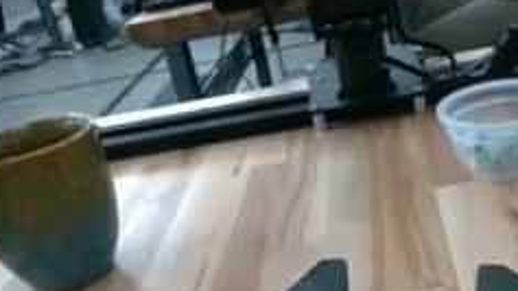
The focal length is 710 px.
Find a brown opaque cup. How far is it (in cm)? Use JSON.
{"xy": [33, 171], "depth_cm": 47.7}
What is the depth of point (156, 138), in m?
0.79
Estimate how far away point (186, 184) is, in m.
0.69
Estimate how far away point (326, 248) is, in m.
0.52
